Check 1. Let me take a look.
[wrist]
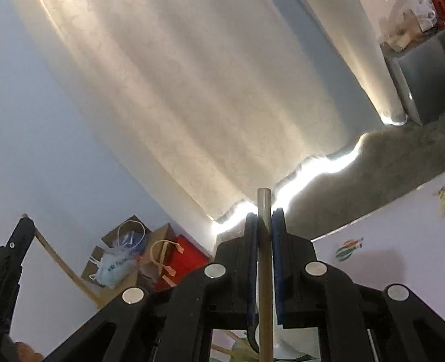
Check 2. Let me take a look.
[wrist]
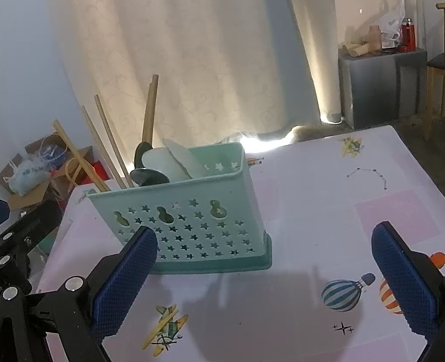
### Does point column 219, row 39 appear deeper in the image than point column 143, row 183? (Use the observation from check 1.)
no

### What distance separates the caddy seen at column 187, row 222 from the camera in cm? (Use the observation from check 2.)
29.2 centimeters

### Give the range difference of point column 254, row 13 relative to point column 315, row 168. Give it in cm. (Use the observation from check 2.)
72.4 centimeters

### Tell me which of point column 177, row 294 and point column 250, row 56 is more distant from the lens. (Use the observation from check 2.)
point column 250, row 56

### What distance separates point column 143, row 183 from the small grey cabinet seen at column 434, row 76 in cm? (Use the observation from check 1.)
164.9 centimeters

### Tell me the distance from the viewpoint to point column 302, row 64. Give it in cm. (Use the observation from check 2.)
129.7 centimeters

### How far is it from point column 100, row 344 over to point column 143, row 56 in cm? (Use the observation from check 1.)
133.5 centimeters

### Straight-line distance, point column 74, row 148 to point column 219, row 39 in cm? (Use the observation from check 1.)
96.0 centimeters

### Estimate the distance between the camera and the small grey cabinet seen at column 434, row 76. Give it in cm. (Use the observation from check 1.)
90.4 centimeters

